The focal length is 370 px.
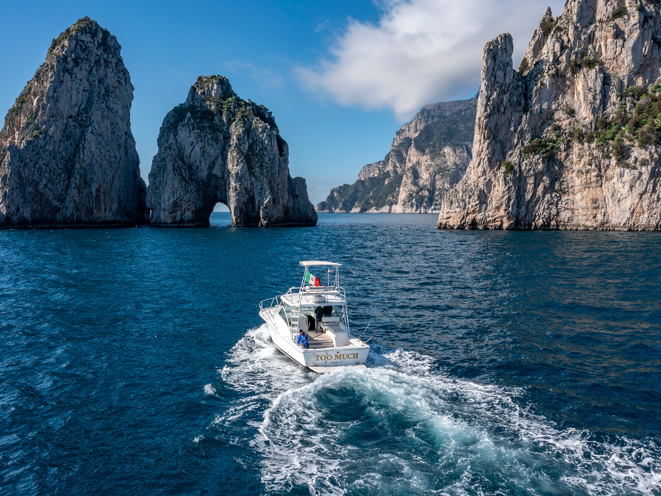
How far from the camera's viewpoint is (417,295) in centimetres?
2917

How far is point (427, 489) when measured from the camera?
918 cm

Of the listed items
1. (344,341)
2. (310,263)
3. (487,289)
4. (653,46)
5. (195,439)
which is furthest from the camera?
(653,46)

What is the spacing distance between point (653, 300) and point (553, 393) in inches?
729

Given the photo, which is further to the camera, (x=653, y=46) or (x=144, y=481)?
(x=653, y=46)

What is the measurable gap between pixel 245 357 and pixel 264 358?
97cm

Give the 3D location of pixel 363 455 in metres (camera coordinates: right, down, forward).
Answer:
(0.96, 5.99, 10.64)

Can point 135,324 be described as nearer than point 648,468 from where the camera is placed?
No

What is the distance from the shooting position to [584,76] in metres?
79.6

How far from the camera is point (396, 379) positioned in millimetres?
15275

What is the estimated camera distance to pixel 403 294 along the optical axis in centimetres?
2966

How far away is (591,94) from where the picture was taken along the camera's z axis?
78.4 m

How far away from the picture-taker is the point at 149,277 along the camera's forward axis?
116ft

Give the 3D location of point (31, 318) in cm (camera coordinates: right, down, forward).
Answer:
(-1893, 445, 2328)

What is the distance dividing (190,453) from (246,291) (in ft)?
66.9

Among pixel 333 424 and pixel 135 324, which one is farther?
pixel 135 324

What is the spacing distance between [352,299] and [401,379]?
13.3 m

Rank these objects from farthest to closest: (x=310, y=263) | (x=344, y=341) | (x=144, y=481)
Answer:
1. (x=310, y=263)
2. (x=344, y=341)
3. (x=144, y=481)

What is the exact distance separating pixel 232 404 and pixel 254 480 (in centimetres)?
420

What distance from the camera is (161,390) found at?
47.7ft

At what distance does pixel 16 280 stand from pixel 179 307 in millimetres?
19058

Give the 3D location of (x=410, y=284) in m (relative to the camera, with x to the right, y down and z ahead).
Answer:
(7.12, 3.28, 32.84)

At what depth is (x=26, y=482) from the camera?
966 cm
